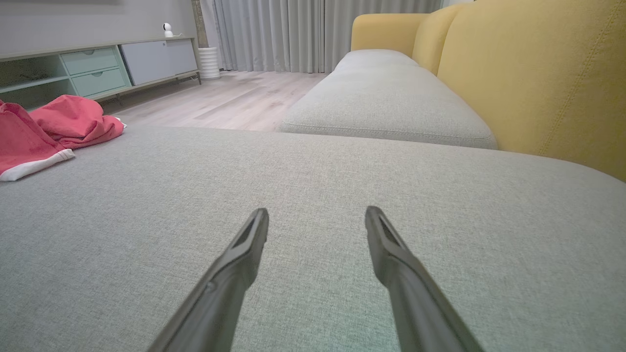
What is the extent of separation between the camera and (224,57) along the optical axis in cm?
371.1

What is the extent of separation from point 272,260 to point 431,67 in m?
1.68

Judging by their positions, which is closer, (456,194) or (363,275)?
(363,275)

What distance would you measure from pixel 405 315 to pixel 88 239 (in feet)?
0.90

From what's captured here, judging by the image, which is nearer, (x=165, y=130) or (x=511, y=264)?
(x=511, y=264)

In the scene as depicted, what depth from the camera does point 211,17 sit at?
3.31m

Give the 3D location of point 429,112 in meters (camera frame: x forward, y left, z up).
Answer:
(0.597, -0.289, 0.207)

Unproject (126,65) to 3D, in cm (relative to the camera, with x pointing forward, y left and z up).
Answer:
(193.2, 154.5, 108.2)

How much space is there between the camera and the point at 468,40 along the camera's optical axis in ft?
3.02

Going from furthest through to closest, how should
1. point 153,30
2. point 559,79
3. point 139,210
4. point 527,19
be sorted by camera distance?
point 153,30 → point 527,19 → point 559,79 → point 139,210

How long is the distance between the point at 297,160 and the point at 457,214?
0.20 meters

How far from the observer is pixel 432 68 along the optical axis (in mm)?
1433

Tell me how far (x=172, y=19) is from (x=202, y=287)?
3.72m

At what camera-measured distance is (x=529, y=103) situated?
50.4cm

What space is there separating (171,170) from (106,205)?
0.261 ft

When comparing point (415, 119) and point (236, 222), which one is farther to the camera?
point (415, 119)

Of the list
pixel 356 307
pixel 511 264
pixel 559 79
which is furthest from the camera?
pixel 559 79

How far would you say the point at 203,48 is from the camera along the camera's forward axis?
2.89m

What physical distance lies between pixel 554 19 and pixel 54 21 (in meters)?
2.90

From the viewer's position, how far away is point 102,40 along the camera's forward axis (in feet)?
6.68

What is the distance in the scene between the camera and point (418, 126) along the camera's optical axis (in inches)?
22.00

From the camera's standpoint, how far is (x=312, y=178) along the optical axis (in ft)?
0.93

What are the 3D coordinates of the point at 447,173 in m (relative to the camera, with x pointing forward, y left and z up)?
(0.299, -0.168, 0.027)
